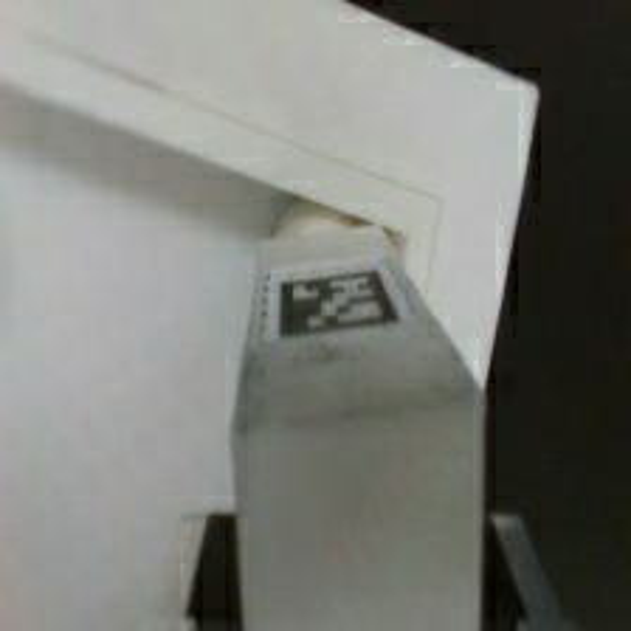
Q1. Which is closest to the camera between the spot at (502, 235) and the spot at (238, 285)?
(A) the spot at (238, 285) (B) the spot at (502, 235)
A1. B

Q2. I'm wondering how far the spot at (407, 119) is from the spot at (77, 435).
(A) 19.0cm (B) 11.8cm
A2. B

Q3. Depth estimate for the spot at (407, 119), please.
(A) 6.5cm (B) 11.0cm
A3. B

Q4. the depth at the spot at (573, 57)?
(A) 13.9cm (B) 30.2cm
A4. A

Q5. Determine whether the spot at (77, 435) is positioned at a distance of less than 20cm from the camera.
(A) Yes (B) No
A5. A

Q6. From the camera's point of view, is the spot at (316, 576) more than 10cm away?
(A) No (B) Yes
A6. A

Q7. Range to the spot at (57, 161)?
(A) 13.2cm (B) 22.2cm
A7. A

